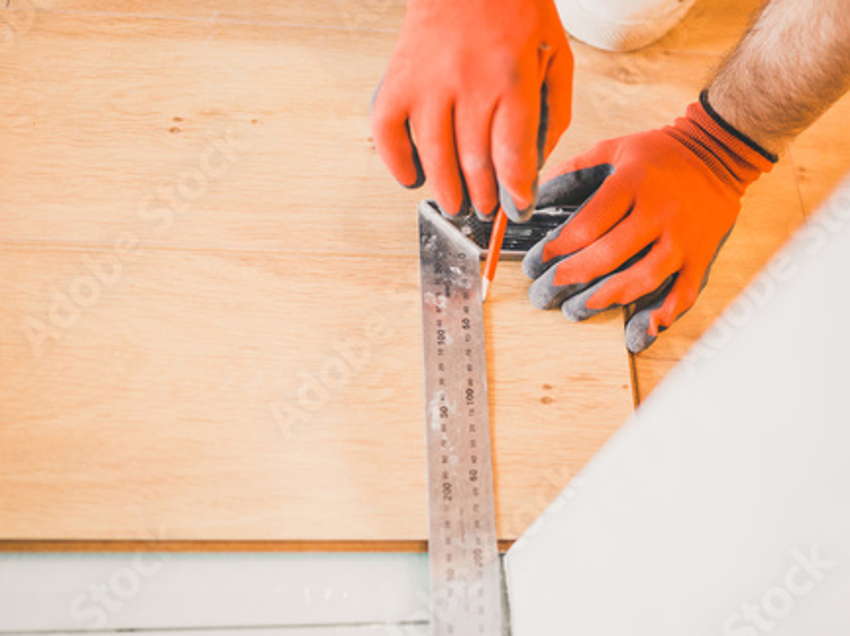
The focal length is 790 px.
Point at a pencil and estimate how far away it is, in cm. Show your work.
Position in the image: (493, 252)
Opposite edges: (483, 301), (503, 211)
Apparent size = √((503 − 483)² + (301 − 211)²) = 92 px
Real size ≈ 5.8 cm
Depth = focal length × real size ÷ apparent size = 790 × 5.8 ÷ 92 = 49.8 cm
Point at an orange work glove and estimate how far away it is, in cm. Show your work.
Position in the image: (644, 220)
Opposite edges: (554, 307), (737, 130)
Apparent size = √((737 − 554)² + (307 − 130)²) = 255 px
Real size ≈ 16.8 cm
Depth = focal length × real size ÷ apparent size = 790 × 16.8 ÷ 255 = 52.0 cm
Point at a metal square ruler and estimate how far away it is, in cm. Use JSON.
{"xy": [462, 430], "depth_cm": 51.0}
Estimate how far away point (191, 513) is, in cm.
48.3
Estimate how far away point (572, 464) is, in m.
0.514
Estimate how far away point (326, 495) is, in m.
0.493
